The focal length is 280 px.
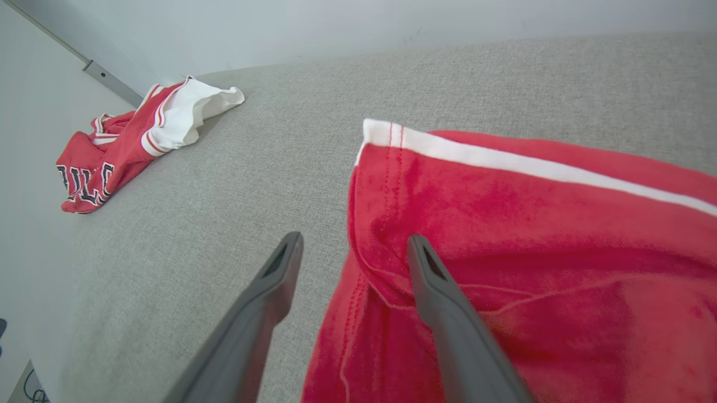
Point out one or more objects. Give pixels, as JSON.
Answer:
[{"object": "red shorts", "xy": [532, 223]}]

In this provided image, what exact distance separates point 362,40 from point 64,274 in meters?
0.582

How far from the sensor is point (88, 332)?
0.244m

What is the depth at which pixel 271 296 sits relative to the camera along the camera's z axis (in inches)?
3.05

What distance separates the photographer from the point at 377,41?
52.3cm

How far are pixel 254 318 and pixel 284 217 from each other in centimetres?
13.4

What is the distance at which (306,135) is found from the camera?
237mm

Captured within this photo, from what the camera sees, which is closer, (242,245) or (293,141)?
(242,245)

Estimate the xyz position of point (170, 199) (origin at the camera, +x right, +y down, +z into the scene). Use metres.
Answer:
(-0.185, -0.002, 0.270)

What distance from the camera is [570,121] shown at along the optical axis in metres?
0.161

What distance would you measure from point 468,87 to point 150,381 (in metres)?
0.313

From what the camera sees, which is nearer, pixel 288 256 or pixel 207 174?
pixel 288 256

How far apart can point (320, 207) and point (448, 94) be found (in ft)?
0.420

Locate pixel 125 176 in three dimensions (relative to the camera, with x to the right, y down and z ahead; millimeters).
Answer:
(-282, -31, 327)

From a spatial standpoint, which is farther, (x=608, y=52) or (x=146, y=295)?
(x=146, y=295)

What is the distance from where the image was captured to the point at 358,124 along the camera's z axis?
220 millimetres

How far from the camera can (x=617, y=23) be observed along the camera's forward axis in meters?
0.345

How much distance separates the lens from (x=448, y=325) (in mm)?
71
